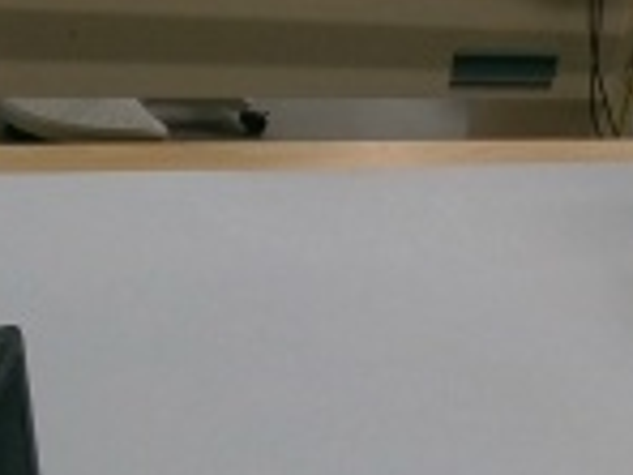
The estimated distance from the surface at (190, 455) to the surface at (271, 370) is 0.053 metres.
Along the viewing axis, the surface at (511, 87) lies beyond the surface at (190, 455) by 1.421 metres.
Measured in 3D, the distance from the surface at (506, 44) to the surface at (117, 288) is 1.401 metres.
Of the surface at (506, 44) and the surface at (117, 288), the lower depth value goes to the surface at (117, 288).
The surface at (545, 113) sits 1.735 metres from the camera.
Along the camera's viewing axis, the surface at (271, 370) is 0.316 metres out.
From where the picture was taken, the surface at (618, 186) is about 0.518 metres away.
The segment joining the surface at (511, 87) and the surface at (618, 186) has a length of 1.213 metres.
